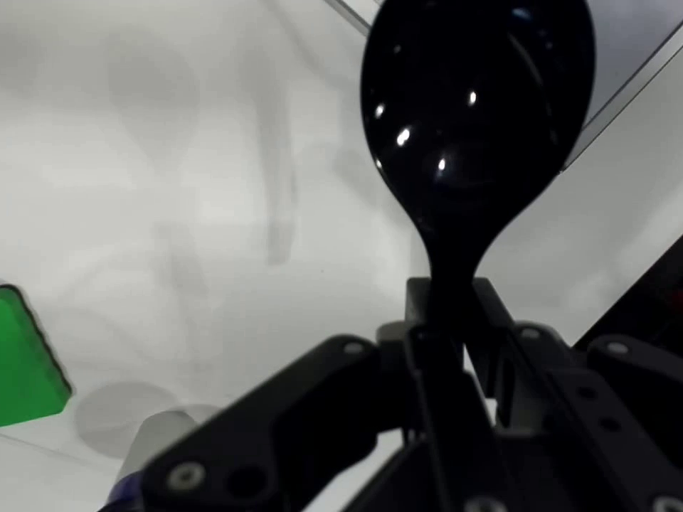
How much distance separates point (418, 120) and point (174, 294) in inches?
10.98

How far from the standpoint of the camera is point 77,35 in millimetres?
297

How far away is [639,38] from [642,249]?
0.545 ft

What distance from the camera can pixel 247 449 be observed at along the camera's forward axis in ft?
0.29

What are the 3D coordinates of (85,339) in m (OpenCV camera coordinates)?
(-0.185, 0.061, 0.381)

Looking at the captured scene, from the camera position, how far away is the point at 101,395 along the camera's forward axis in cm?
40.4

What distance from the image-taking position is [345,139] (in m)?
0.34

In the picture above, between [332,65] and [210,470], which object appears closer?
[210,470]

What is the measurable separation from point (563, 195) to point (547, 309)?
0.10 metres

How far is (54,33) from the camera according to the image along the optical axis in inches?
11.61

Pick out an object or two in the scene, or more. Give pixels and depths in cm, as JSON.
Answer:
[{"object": "black spoon", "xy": [472, 107], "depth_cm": 14.3}]

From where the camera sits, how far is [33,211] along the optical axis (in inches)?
13.24

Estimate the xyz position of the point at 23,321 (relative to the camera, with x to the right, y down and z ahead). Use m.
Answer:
(-0.216, 0.045, 0.359)

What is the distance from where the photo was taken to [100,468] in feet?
1.43

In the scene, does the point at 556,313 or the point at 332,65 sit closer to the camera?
the point at 332,65

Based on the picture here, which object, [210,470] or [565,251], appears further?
[565,251]

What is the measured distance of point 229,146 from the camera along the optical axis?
33.6cm

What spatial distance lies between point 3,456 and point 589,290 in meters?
0.49
